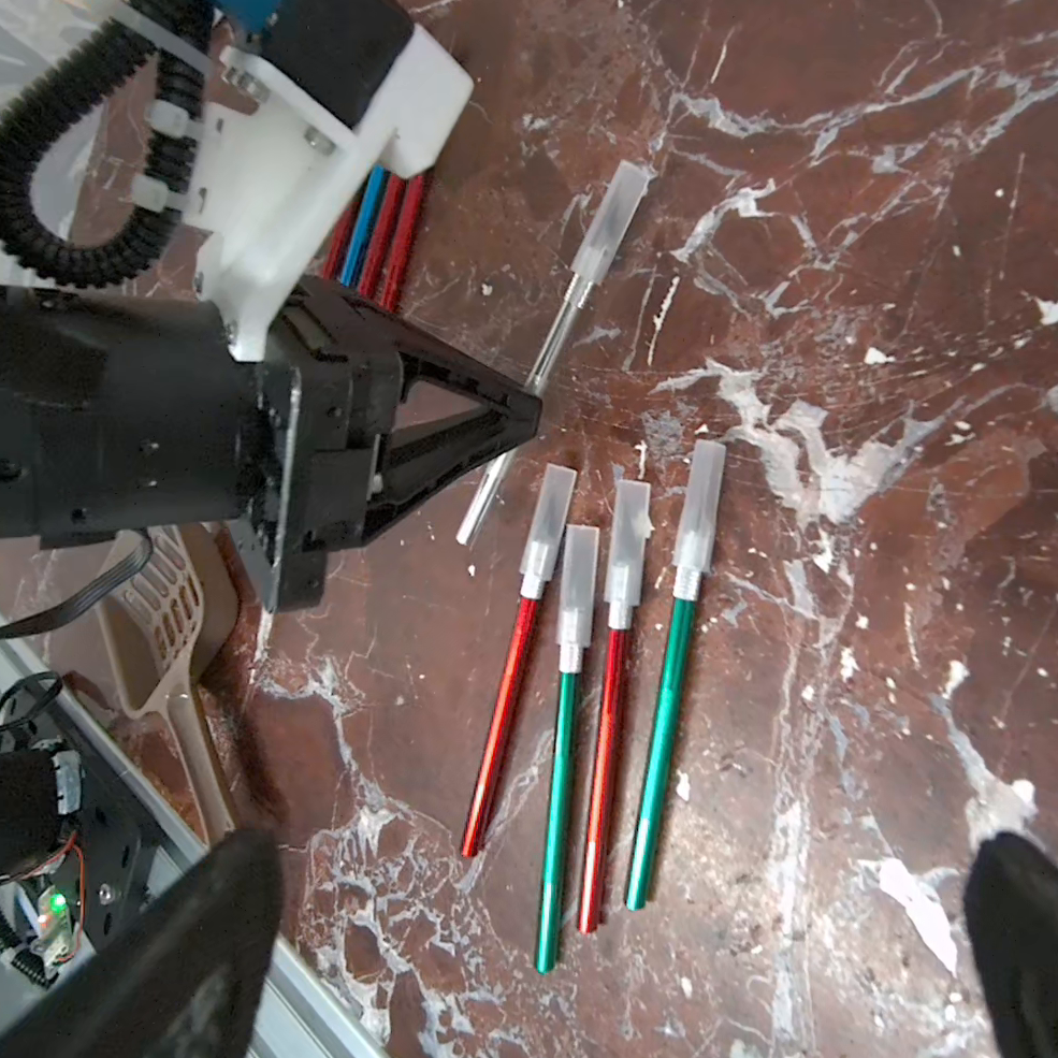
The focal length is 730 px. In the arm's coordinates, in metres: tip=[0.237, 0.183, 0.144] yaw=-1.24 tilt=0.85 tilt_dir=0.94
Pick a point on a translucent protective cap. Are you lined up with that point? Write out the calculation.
Translucent protective cap: pixel (559, 480)
Spot straight below the gripper: (882, 725)
Offset right in the image: about -0.112 m
Offset up in the image: about 0.075 m
Image right, in the arm's axes = (cos(yaw), sin(yaw)) = (cos(-1.24), sin(-1.24)) = (0.325, -0.946)
Image up, in the arm's axes = (-sin(yaw), cos(yaw)) = (0.946, 0.325)
Move = offset right * image right + offset up * image up = -0.112 * (0.325, -0.946) + 0.075 * (0.946, 0.325) = (0.035, 0.130) m
Goal = tip + move = (0.237, 0.183) + (0.035, 0.130) = (0.272, 0.313) m
Length of the move = sqrt(0.035^2 + 0.130^2) = 0.135 m
Lined up (within 0.02 m)? 0.135 >= 0.02, so no
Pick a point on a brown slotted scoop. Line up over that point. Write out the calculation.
Brown slotted scoop: pixel (172, 614)
Spot straight below the gripper: (882, 725)
Offset right in the image: about -0.389 m
Offset up in the image: about 0.026 m
Image right, in the arm's axes = (cos(yaw), sin(yaw)) = (cos(-1.24), sin(-1.24)) = (0.325, -0.946)
Image up, in the arm's axes = (-sin(yaw), cos(yaw)) = (0.946, 0.325)
Move = offset right * image right + offset up * image up = -0.389 * (0.325, -0.946) + 0.026 * (0.946, 0.325) = (-0.102, 0.376) m
Goal = tip + move = (0.237, 0.183) + (-0.102, 0.376) = (0.135, 0.559) m
Length of the move = sqrt((-0.102)^2 + 0.376^2) = 0.390 m
Lined up before the move (within 0.02 m)? 0.390 >= 0.02, so no
